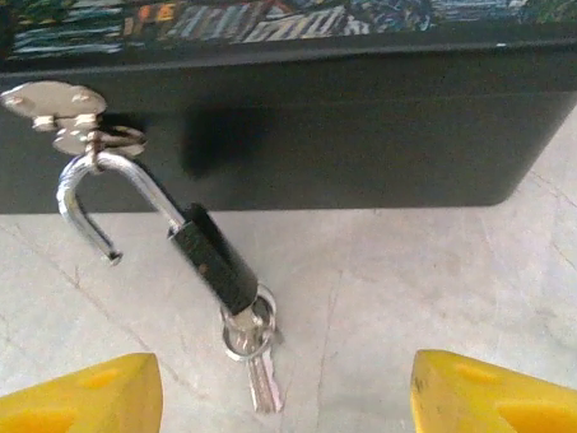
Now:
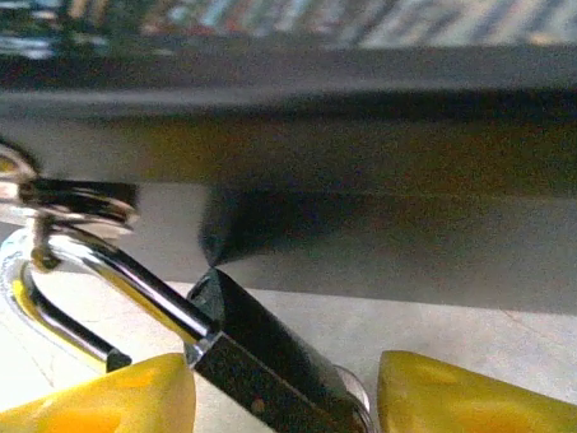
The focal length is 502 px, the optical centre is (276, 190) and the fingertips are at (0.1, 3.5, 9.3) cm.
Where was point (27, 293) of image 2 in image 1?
[71, 194]
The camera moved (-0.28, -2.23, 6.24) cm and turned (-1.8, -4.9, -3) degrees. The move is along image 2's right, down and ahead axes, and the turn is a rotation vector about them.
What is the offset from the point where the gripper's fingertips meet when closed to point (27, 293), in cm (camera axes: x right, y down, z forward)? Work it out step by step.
Match in image 1: (71, 194)
Lens distortion: small
Corrected for the turn = (71, 194) rotated by (1.8, 4.9, 3) degrees = (120, 169)
Disparity in y = 169 - 293 = -124 px
Pixels from centre = 169 - 190 = -21 px
Depth = (focal length * move down - pixels from centre * move ahead) / disparity = (502 * (-2.23) - (-21) * 6.24) / (-124) = (-1119.46 - (-131.04)) / (-124) = -988.42 / (-124) = 8.0 cm
Right of the camera = (x - centre x) * depth / focal length = (27 - 276) * 8.0 / 502 = -4.0 cm
Down from the camera = (y - centre y) * depth / focal length = (293 - 190) * 8.0 / 502 = 1.6 cm
From the fingertips = (right, down, depth) - fingertips = (-4.0, 1.6, 8.0) - (0.1, 3.5, 9.3) = (-4.1, -1.9, -1.3) cm
If I closed now, would that point be between the fingertips? no
